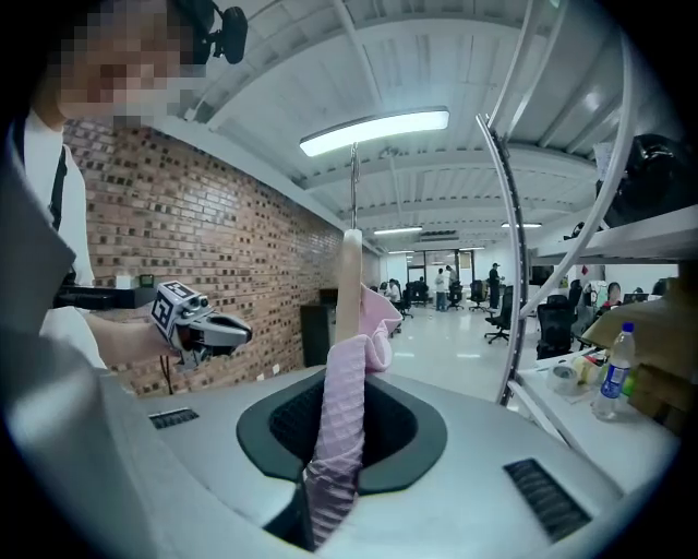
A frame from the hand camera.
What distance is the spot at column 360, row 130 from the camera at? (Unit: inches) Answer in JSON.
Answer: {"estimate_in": 43.0}
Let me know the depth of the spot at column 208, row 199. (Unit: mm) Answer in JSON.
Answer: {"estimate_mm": 1129}
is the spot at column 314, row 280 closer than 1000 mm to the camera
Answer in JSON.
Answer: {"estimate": false}
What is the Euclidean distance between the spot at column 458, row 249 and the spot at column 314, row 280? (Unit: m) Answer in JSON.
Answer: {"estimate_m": 5.639}
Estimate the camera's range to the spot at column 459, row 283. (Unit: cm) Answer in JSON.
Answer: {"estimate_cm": 577.2}
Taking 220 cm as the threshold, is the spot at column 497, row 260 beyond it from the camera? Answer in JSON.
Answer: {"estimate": true}
